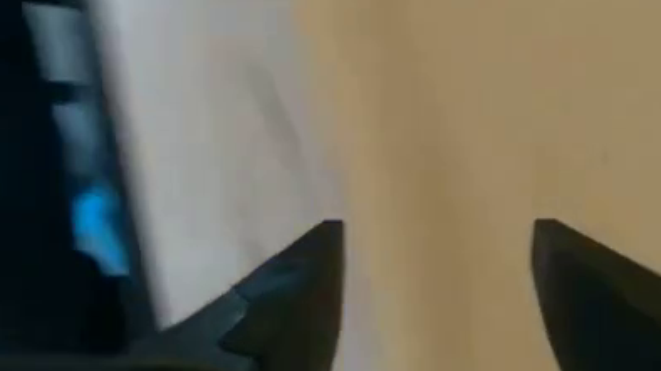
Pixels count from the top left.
farther of pixel (x=371, y=71) and pixel (x=203, y=259) - Pixel (x=203, y=259).
pixel (x=203, y=259)–pixel (x=371, y=71) distance - 11.2 centimetres.
pixel (x=175, y=316) z distance from camera - 25.9 centimetres.
pixel (x=319, y=321) distance from viewpoint - 7.9 centimetres.
